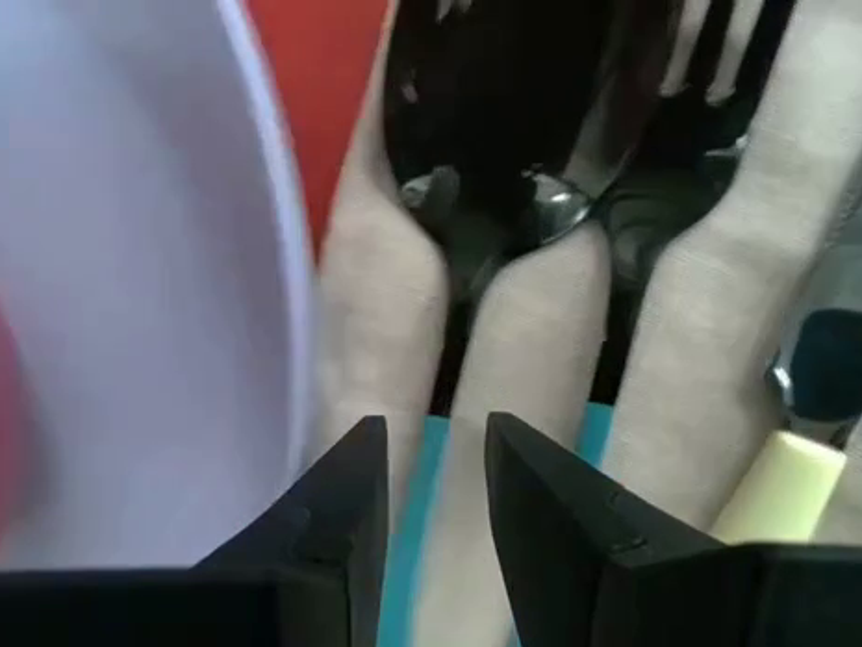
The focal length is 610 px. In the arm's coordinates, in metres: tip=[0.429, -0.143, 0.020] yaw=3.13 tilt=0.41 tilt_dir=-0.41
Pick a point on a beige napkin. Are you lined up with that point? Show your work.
Beige napkin: pixel (366, 279)
Where the gripper would land: (449, 418)
Gap right in the picture: about -0.016 m
Gap up in the picture: about 0.027 m
Picture right, in the arm's axes = (cos(yaw), sin(yaw)) = (cos(3.13), sin(3.13)) = (-1.000, 0.012)
Picture up, in the arm's axes = (-sin(yaw), cos(yaw)) = (-0.012, -1.000)
Move = gap right * picture right + gap up * picture up = -0.016 * (-1.000, 0.012) + 0.027 * (-0.012, -1.000) = (0.016, -0.027) m
New position = tip + move = (0.429, -0.143) + (0.016, -0.027) = (0.445, -0.170) m
Length of the move = sqrt(0.016^2 + (-0.027)^2) = 0.031 m
Lined up (within 0.02 m)? 0.031 >= 0.02, so no
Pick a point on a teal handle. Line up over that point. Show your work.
Teal handle: pixel (416, 538)
Where the gripper would land: (449, 418)
Gap right in the picture: about -0.007 m
Gap up in the picture: about -0.028 m
Picture right, in the arm's axes = (cos(yaw), sin(yaw)) = (cos(3.13), sin(3.13)) = (-1.000, 0.012)
Picture up, in the arm's axes = (-sin(yaw), cos(yaw)) = (-0.012, -1.000)
Move = gap right * picture right + gap up * picture up = -0.007 * (-1.000, 0.012) + (-0.028) * (-0.012, -1.000) = (0.007, 0.028) m
New position = tip + move = (0.429, -0.143) + (0.007, 0.028) = (0.436, -0.115) m
Length of the move = sqrt(0.007^2 + 0.028^2) = 0.029 m
Lined up already (within 0.02 m)? 0.029 >= 0.02, so no
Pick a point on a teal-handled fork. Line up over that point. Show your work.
Teal-handled fork: pixel (662, 186)
Where the gripper would land: (449, 418)
Gap right in the picture: about 0.033 m
Gap up in the picture: about 0.044 m
Picture right, in the arm's axes = (cos(yaw), sin(yaw)) = (cos(3.13), sin(3.13)) = (-1.000, 0.012)
Picture up, in the arm's axes = (-sin(yaw), cos(yaw)) = (-0.012, -1.000)
Move = gap right * picture right + gap up * picture up = 0.033 * (-1.000, 0.012) + 0.044 * (-0.012, -1.000) = (-0.034, -0.044) m
New position = tip + move = (0.429, -0.143) + (-0.034, -0.044) = (0.395, -0.187) m
Length of the move = sqrt((-0.034)^2 + (-0.044)^2) = 0.056 m
Lined up already (within 0.02 m)? 0.056 >= 0.02, so no
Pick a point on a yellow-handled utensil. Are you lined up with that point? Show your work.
Yellow-handled utensil: pixel (783, 486)
Where the gripper would land: (449, 418)
Gap right in the picture: about 0.056 m
Gap up in the picture: about -0.003 m
Picture right, in the arm's axes = (cos(yaw), sin(yaw)) = (cos(3.13), sin(3.13)) = (-1.000, 0.012)
Picture up, in the arm's axes = (-sin(yaw), cos(yaw)) = (-0.012, -1.000)
Move = gap right * picture right + gap up * picture up = 0.056 * (-1.000, 0.012) + (-0.003) * (-0.012, -1.000) = (-0.056, 0.004) m
New position = tip + move = (0.429, -0.143) + (-0.056, 0.004) = (0.373, -0.139) m
Length of the move = sqrt((-0.056)^2 + 0.004^2) = 0.056 m
Lined up (within 0.02 m)? 0.056 >= 0.02, so no
